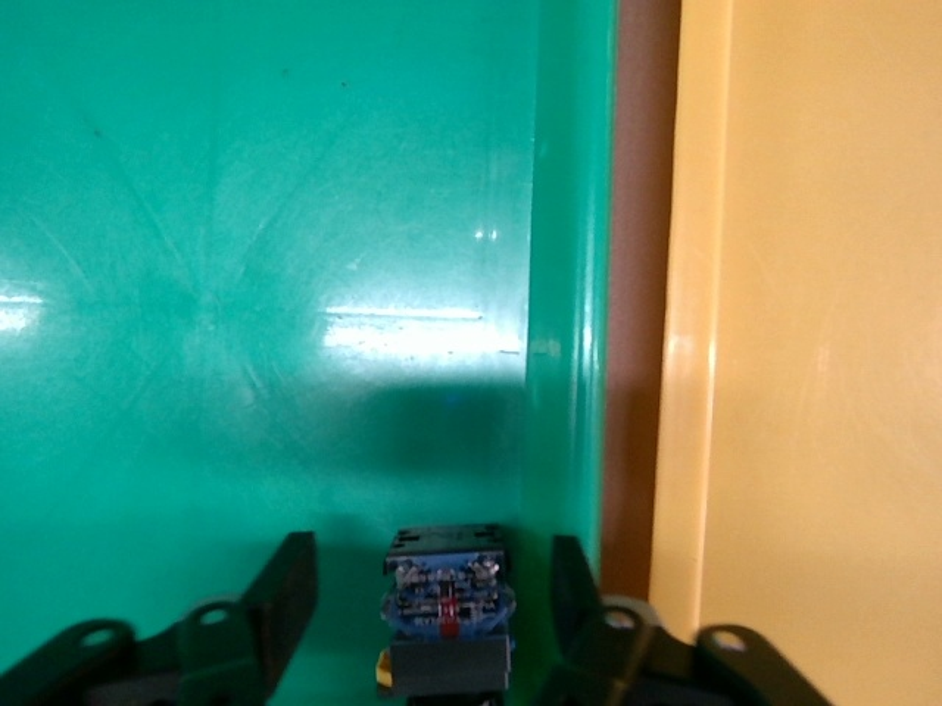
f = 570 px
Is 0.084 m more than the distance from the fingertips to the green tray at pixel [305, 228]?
no
